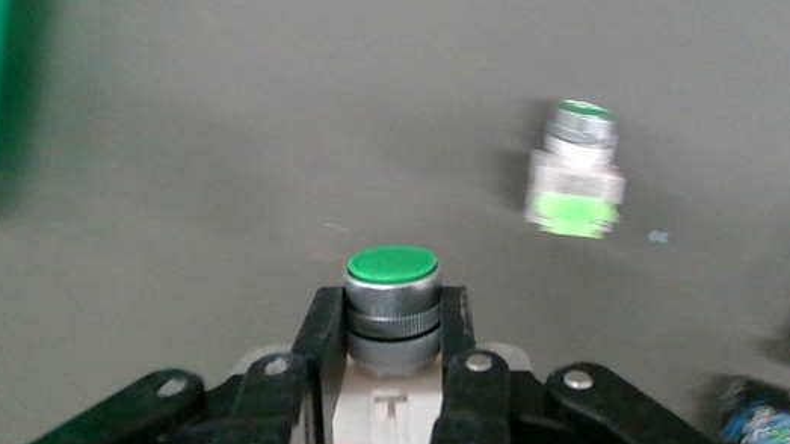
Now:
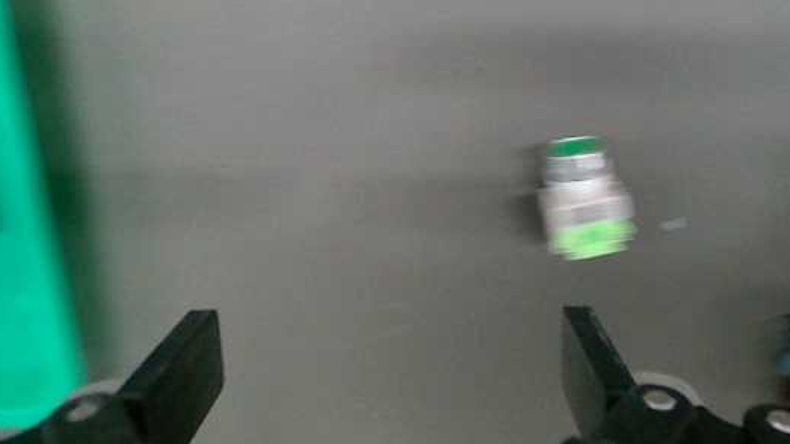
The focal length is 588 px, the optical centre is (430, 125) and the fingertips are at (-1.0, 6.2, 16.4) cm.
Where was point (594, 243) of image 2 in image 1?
[573, 220]
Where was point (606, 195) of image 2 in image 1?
[602, 171]
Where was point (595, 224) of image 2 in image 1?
[582, 198]
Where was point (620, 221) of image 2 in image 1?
[606, 204]
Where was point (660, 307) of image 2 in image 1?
[614, 320]
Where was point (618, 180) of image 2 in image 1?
[617, 167]
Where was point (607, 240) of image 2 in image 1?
[587, 222]
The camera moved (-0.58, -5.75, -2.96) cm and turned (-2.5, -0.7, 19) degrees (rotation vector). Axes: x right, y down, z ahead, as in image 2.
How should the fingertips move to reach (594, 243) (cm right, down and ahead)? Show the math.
In image 1: (573, 220)
Lens distortion: small
With the camera's turn undone = (573, 220) rotated by (2.5, 0.7, -19) degrees = (599, 142)
Parallax in y = 142 − 243 = -101 px
Pixels from centre = 142 − 125 = 17 px
Depth = (focal length × move down − pixels from centre × move ahead) ÷ parallax = (588 × (-5.75) − 17 × (-2.96)) ÷ (-101) = (-3381 − (-50.32)) ÷ (-101) = -3330.68 ÷ (-101) = 33.0 cm
Right of the camera = (x − centre x) × depth ÷ focal length = (594 − 430) × 33.0 ÷ 588 = 9.2 cm
Down from the camera = (y − centre y) × depth ÷ focal length = (243 − 125) × 33.0 ÷ 588 = 6.6 cm
Offset = (right, down, depth) − fingertips = (9.2, 6.6, 33.0) − (-1.0, 6.2, 16.4) = (10.2, 0.4, 16.6) cm
Would the fingertips close on that exact spot? no
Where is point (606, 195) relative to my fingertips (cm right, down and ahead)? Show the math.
In image 1: (602, 171)
Lens distortion: small
With the camera's turn undone = (602, 171) rotated by (2.5, 0.7, -19) degrees = (611, 86)
Parallax in y = 86 − 195 = -109 px
Pixels from centre = 86 − 125 = -39 px
Depth = (focal length × move down − pixels from centre × move ahead) ÷ parallax = (588 × (-5.75) − (-39) × (-2.96)) ÷ (-109) = (-3381 − 115.44) ÷ (-109) = -3496.44 ÷ (-109) = 32.1 cm
Right of the camera = (x − centre x) × depth ÷ focal length = (606 − 430) × 32.1 ÷ 588 = 9.6 cm
Down from the camera = (y − centre y) × depth ÷ focal length = (195 − 125) × 32.1 ÷ 588 = 3.8 cm
Offset = (right, down, depth) − fingertips = (9.6, 3.8, 32.1) − (-1.0, 6.2, 16.4) = (10.6, -2.4, 15.7) cm
Would the fingertips close on that exact spot? no
